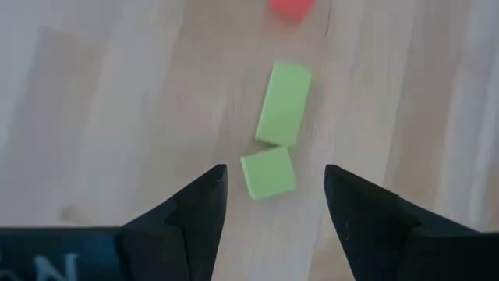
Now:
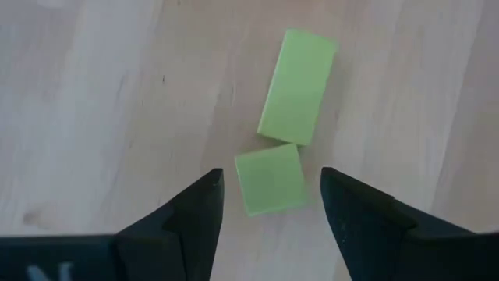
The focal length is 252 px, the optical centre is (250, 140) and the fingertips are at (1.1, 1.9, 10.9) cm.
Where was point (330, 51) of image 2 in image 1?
[308, 78]
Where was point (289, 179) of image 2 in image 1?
[283, 172]
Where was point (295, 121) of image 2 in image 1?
[284, 128]
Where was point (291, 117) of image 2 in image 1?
[281, 125]
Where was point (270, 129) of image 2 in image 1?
[265, 134]
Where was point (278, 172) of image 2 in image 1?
[274, 167]
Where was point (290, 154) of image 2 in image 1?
[283, 154]
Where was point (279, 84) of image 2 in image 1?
[271, 102]
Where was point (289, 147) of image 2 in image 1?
[282, 148]
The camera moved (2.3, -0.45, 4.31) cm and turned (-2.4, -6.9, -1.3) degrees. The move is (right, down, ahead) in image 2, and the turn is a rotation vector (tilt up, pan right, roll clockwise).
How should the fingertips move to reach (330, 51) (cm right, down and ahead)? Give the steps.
Same point in image 1: (308, 78)
Lens distortion: small
With the camera's turn undone = (308, 78) rotated by (2.4, 6.9, 1.3) degrees = (344, 66)
Disparity in y = 66 - 51 = 15 px
Pixels from centre = 66 - 140 = -74 px
Depth = (focal length * move down - pixels from centre * move ahead) / disparity = (252 * (-0.45) - (-74) * 4.31) / 15 = (-113.4 - (-318.94)) / 15 = 205.54 / 15 = 13.7 cm
Right of the camera = (x - centre x) * depth / focal length = (330 - 250) * 13.7 / 252 = 4.3 cm
Down from the camera = (y - centre y) * depth / focal length = (51 - 140) * 13.7 / 252 = -4.8 cm
Offset = (right, down, depth) - fingertips = (4.3, -4.8, 13.7) - (1.1, 1.9, 10.9) = (3.2, -6.7, 2.8) cm
Is that point where the fingertips would close? no
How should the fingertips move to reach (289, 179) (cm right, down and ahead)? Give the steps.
Same point in image 1: (283, 172)
Lens distortion: small
With the camera's turn undone = (283, 172) rotated by (2.4, 6.9, 1.3) degrees = (314, 163)
Disparity in x = 314 - 289 = 25 px
Pixels from centre = 314 - 250 = 64 px
Depth = (focal length * move right - pixels from centre * move ahead) / disparity = (252 * 2.3 - 64 * 4.31) / 25 = (579.6 - 275.84) / 25 = 303.76 / 25 = 12.2 cm
Right of the camera = (x - centre x) * depth / focal length = (289 - 250) * 12.2 / 252 = 1.9 cm
Down from the camera = (y - centre y) * depth / focal length = (179 - 140) * 12.2 / 252 = 1.9 cm
Offset = (right, down, depth) - fingertips = (1.9, 1.9, 12.2) - (1.1, 1.9, 10.9) = (0.8, 0.0, 1.3) cm
Is that point where the fingertips would close? maybe
